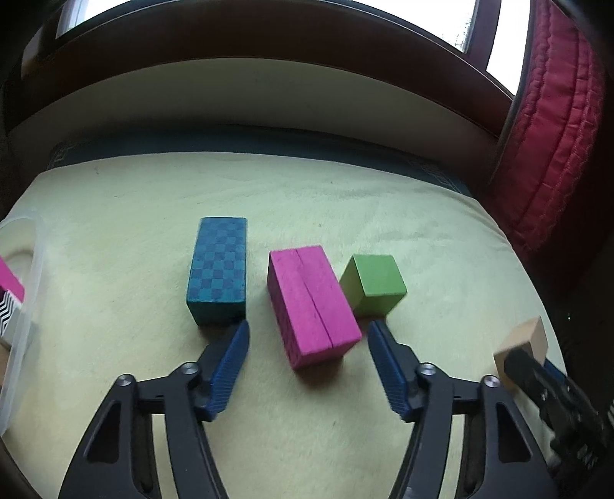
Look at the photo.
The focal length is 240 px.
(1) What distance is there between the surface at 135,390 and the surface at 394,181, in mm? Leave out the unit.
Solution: 313
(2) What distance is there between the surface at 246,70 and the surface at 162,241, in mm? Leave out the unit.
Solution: 277
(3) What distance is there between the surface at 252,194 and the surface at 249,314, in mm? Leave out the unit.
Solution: 115
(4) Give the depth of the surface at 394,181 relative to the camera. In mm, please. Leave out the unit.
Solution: 274
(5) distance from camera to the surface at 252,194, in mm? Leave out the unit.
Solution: 201
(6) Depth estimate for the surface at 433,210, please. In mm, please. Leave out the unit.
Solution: 252
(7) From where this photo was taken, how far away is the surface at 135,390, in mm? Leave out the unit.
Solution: 58
